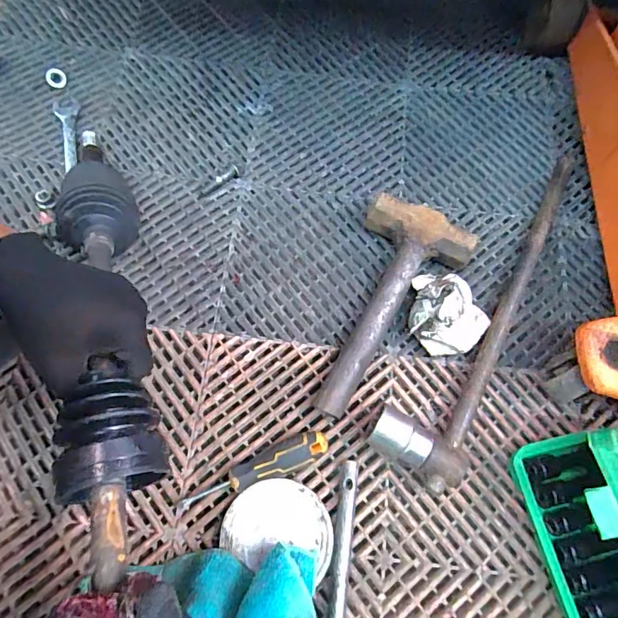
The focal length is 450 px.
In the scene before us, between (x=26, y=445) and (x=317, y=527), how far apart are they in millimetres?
301

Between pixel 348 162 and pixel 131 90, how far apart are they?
0.312 m

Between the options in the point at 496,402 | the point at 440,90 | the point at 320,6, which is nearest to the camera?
the point at 496,402

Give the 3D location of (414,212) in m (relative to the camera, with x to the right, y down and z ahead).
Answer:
(0.119, -0.109, 0.509)

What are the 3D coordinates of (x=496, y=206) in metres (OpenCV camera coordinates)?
(0.239, -0.131, 0.574)

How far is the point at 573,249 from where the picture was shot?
560mm

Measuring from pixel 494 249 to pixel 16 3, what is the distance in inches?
29.85

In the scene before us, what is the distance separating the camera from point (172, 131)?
0.595 m

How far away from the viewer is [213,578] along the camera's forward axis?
37.3 centimetres

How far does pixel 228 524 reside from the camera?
41.8cm

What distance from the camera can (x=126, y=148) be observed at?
0.580 metres

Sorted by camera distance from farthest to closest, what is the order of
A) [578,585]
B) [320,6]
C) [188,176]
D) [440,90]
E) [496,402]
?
[320,6]
[440,90]
[188,176]
[496,402]
[578,585]

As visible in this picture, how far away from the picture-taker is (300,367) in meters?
0.491

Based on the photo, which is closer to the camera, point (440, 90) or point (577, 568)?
point (577, 568)

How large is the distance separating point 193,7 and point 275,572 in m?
0.736

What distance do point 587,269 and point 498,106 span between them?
0.863 ft

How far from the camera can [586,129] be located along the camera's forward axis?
59.4 cm

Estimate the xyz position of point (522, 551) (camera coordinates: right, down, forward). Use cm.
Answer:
(20.6, 23.4, 43.3)

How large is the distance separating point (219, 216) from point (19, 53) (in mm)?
382

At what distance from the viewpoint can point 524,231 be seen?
56.3cm

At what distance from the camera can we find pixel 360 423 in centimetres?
46.9

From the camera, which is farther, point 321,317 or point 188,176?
point 188,176
